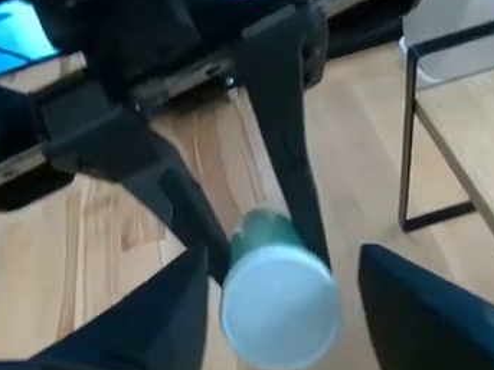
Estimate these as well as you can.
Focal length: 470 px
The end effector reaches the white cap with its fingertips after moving 0.3 cm to the left, 0.7 cm down and 0.8 cm back.
